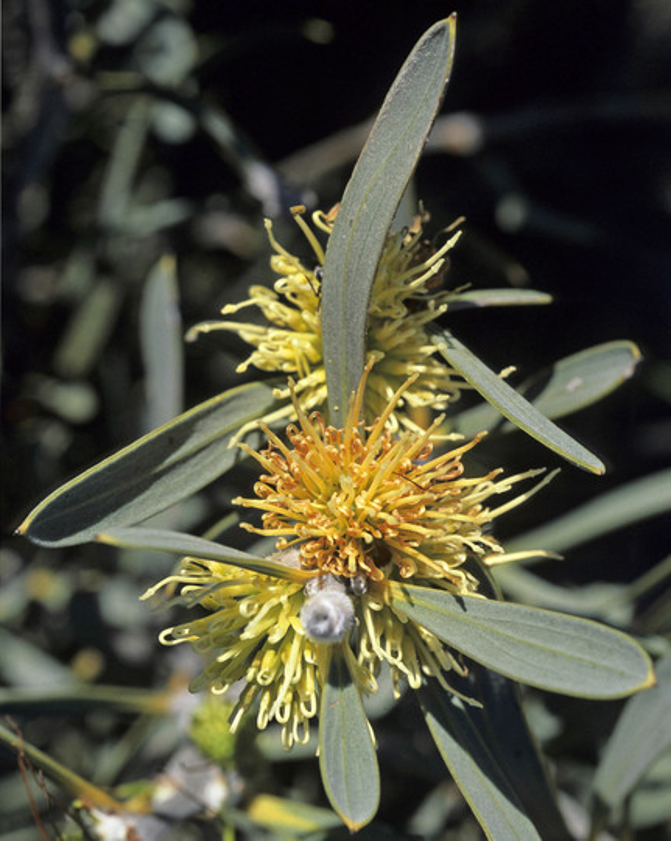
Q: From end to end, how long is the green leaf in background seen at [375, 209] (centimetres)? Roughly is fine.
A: 7
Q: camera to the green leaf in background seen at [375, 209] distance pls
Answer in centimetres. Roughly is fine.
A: 22
